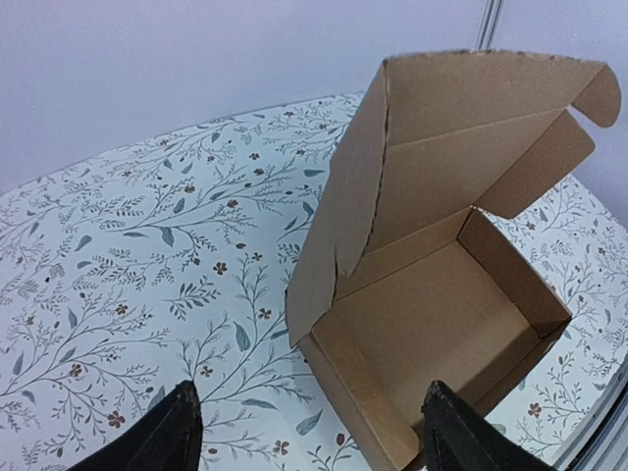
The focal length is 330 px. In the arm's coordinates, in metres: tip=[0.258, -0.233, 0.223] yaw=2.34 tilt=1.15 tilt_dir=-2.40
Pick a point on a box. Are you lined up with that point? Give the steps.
Box: at (410, 293)
Where the gripper would land if lowered vertically: (293, 449)
Error right in the picture ~ 0.130 m
Error up in the picture ~ 0.168 m
Picture right, in the arm's axes = (cos(yaw), sin(yaw)) = (cos(2.34), sin(2.34)) = (-0.696, 0.718)
Picture up, in the arm's axes = (-sin(yaw), cos(yaw)) = (-0.718, -0.696)
Move = error right * picture right + error up * picture up = 0.130 * (-0.696, 0.718) + 0.168 * (-0.718, -0.696) = (-0.211, -0.024) m
Target = tip + move = (0.258, -0.233) + (-0.211, -0.024) = (0.047, -0.257) m
Distance to move = sqrt((-0.211)**2 + (-0.024)**2) = 0.212 m
Lined up (within 0.02 m)? 0.212 >= 0.02, so no
